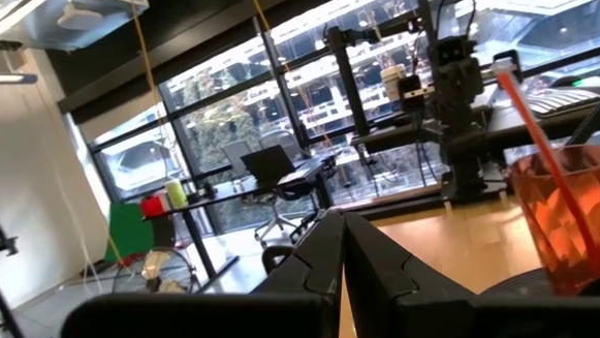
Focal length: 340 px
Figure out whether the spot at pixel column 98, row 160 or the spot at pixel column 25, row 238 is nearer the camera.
the spot at pixel column 25, row 238
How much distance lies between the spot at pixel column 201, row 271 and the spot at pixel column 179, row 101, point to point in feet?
6.6 feet
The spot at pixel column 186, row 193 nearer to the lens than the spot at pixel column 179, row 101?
yes
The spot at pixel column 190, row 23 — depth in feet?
11.3 feet
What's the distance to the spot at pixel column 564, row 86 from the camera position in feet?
3.6 feet
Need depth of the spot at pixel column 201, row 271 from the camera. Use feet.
10.3 feet
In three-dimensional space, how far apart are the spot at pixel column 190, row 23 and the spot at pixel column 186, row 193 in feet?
5.9 feet
